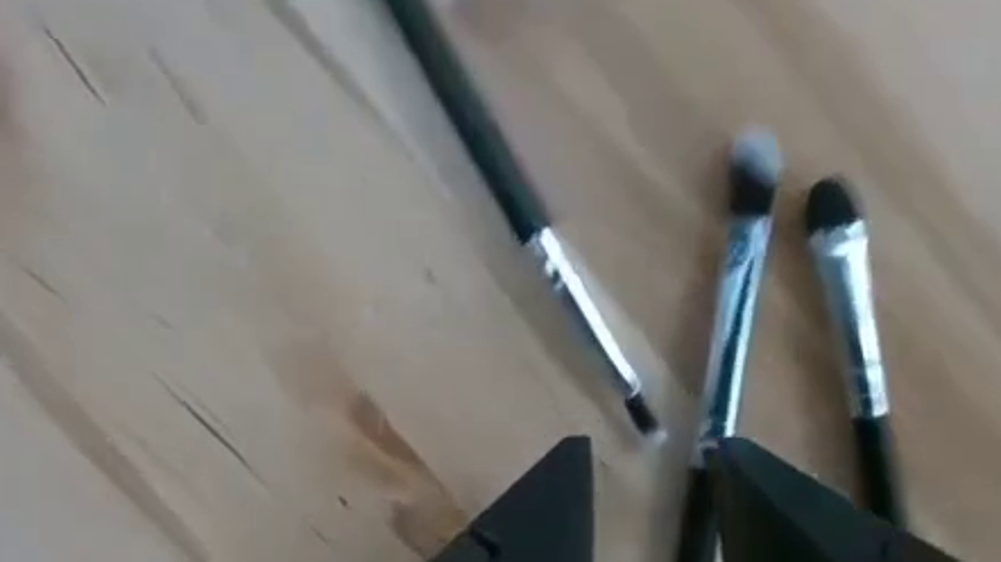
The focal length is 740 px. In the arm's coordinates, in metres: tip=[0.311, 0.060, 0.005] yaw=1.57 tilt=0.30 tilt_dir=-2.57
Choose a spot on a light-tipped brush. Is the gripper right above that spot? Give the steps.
Light-tipped brush: at (725, 302)
Going straight down, the gripper lands at: (671, 437)
Offset right in the image ≈ 0.008 m
Offset up in the image ≈ 0.023 m
Image right, in the arm's axes = (cos(yaw), sin(yaw)) = (cos(1.57), sin(1.57)) = (0.001, 1.000)
Image up, in the arm's axes = (-sin(yaw), cos(yaw)) = (-1.000, 0.001)
Move = offset right × image right + offset up × image up = 0.008 × (0.001, 1.000) + 0.023 × (-1.000, 0.001) = (-0.023, 0.008) m
Goal = tip + move = (0.311, 0.060) + (-0.023, 0.008) = (0.288, 0.068) m
Distance to move = √((-0.023)² + 0.008²) = 0.024 m
Lined up (within 0.02 m)? 0.024 ≥ 0.02, so no
